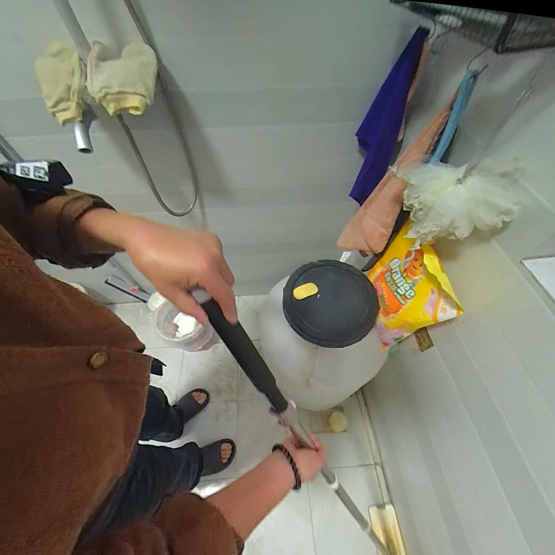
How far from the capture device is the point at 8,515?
0.135 meters

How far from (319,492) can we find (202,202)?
4.311 ft

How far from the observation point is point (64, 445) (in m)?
0.172

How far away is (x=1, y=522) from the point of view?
132mm

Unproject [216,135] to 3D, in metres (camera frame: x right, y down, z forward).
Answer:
(-0.180, -0.420, 0.717)

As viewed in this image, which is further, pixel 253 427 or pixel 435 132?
pixel 253 427

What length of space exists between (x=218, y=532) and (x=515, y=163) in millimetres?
665

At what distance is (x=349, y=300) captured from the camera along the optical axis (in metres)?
0.702

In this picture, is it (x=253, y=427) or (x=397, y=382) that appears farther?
(x=253, y=427)

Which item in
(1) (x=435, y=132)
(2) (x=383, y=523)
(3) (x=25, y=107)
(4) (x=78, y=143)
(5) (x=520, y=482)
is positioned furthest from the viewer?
(2) (x=383, y=523)

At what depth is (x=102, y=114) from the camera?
2.077ft

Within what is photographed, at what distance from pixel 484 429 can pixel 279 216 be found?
3.540 feet

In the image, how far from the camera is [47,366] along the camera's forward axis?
0.601 feet

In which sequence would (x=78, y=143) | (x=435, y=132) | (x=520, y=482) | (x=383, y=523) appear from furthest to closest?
(x=383, y=523)
(x=520, y=482)
(x=78, y=143)
(x=435, y=132)

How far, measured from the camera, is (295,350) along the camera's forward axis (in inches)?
29.57

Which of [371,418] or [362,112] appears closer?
[362,112]

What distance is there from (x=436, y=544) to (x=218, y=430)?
90.8cm

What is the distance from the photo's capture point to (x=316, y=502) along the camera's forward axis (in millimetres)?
1031

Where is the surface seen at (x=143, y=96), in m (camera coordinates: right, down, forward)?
(-0.279, -0.378, 0.506)

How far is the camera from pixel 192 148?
30.10 inches

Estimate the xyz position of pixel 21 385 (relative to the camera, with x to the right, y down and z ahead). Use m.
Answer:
(-0.169, 0.072, 0.160)

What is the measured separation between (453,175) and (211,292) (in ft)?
1.514

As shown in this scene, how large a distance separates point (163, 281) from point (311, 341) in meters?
0.477
